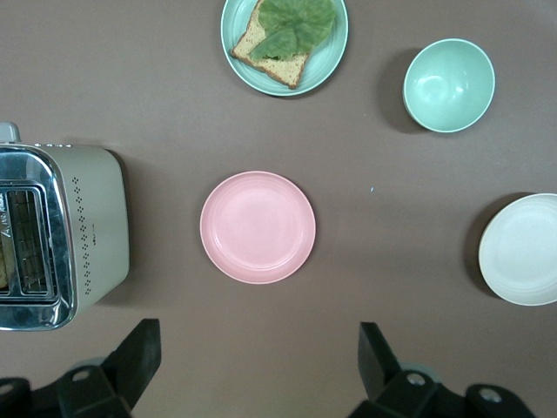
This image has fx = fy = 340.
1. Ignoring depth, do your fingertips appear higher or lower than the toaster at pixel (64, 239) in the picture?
lower
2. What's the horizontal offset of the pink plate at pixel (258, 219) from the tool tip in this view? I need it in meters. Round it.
0.03m to the left
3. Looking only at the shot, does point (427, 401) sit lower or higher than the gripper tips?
lower
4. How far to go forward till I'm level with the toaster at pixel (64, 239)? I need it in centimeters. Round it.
28cm
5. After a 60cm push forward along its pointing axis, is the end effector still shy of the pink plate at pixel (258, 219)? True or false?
false
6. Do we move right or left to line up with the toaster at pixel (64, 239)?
left
